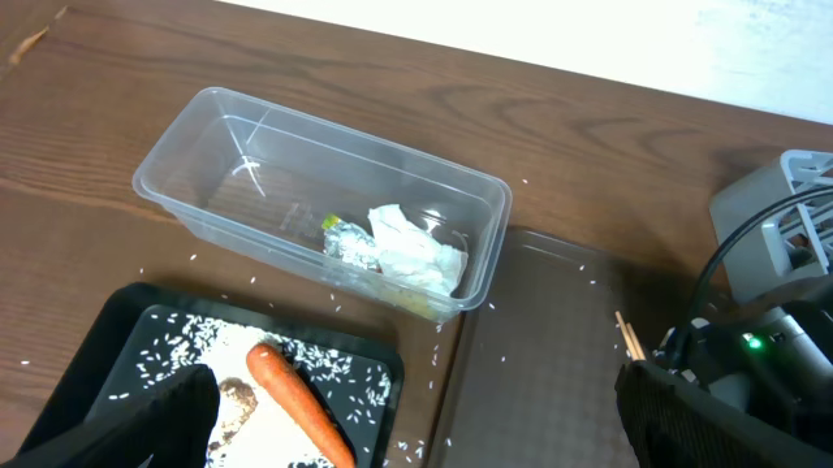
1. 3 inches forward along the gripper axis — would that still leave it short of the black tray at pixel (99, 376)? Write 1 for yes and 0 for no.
1
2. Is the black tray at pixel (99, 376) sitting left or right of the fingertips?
left
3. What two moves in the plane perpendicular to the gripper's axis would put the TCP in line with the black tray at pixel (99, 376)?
left: 11.1 inches, down: 8.0 inches
